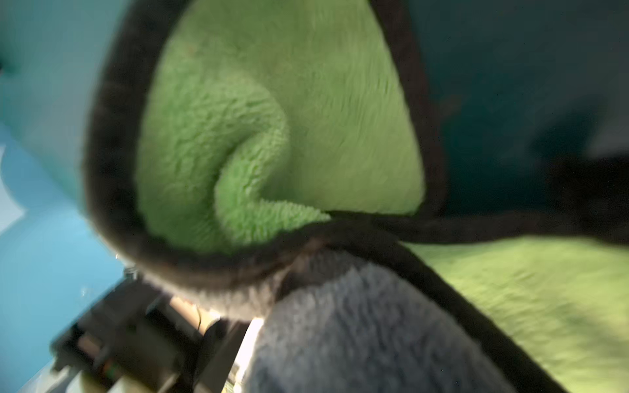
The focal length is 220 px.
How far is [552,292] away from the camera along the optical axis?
71 millimetres

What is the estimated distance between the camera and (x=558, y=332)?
0.071 meters

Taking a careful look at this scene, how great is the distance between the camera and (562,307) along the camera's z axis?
0.231ft

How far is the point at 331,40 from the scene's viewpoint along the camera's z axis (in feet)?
0.208

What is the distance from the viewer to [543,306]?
0.236 ft
